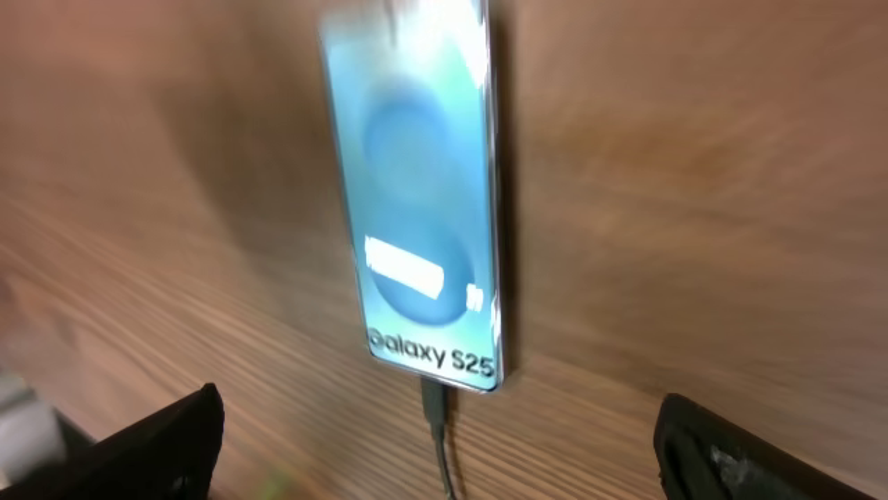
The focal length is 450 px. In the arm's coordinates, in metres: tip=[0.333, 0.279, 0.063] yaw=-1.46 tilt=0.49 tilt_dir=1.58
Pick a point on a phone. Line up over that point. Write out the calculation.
Phone: pixel (405, 49)
Going straight down, the gripper lands at: (546, 271)
Error right in the picture ≈ -0.052 m
Error up in the picture ≈ 0.073 m
Picture right, in the arm's axes = (cos(yaw), sin(yaw)) = (cos(-1.46), sin(-1.46)) = (0.111, -0.994)
Picture up, in the arm's axes = (-sin(yaw), cos(yaw)) = (0.994, 0.111)
Move = error right · picture right + error up · picture up = -0.052 · (0.111, -0.994) + 0.073 · (0.994, 0.111) = (0.067, 0.060) m
New position = tip + move = (0.333, 0.279) + (0.067, 0.060) = (0.400, 0.339) m
Distance to move = √(0.067² + 0.060²) = 0.090 m
Lined up already (within 0.02 m)? 0.090 ≥ 0.02, so no
